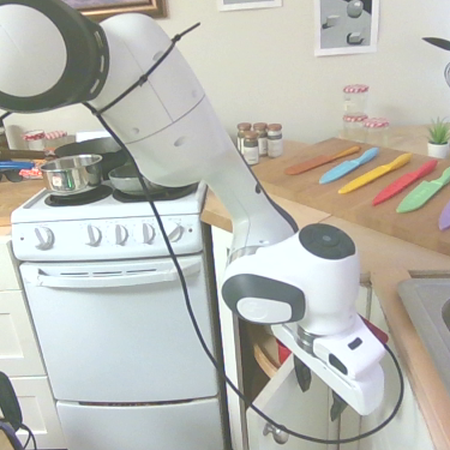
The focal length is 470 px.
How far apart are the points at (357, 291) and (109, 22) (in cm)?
42.1
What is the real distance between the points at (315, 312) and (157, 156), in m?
0.287
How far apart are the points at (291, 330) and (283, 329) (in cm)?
1.6
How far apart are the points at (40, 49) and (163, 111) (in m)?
0.134
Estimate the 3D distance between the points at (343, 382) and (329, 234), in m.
0.221
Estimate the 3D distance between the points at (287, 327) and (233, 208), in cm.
21.5
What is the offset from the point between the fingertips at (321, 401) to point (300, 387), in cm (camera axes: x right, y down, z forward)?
-3.1, -1.7, 1.6
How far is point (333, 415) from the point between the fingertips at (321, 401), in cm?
4.2
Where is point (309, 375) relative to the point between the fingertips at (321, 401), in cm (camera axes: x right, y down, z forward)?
-1.8, -4.1, 0.7
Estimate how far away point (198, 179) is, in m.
0.516
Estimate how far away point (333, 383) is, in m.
0.672
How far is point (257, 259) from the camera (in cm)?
59.2
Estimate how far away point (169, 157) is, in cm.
48.1
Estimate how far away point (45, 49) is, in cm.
35.8
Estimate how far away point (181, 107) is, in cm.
46.6
